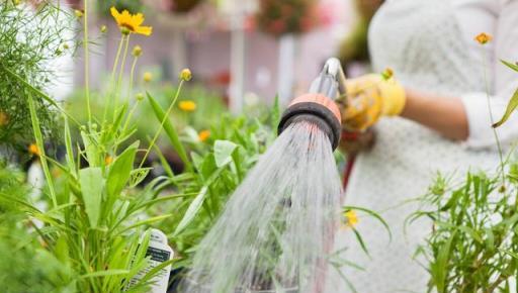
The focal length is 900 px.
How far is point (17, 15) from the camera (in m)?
0.93
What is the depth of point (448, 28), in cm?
140.5
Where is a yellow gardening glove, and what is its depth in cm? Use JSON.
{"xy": [371, 101], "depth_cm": 127.7}
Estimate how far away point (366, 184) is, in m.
1.54
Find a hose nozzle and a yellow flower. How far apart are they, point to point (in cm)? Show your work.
Hose nozzle: at (320, 103), depth ≈ 90.2 cm
Yellow flower: at (131, 21), depth ≈ 89.2 cm
Difference in the image plane ≈ 20.5 cm
Depth difference = 90.2 − 89.2 = 1.0 cm
Straight-line distance = √(difference in the image plane² + depth difference²) = √(20.5² + 1.0²) = 20.5 cm
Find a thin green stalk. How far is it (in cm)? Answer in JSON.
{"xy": [492, 119], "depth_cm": 108.7}
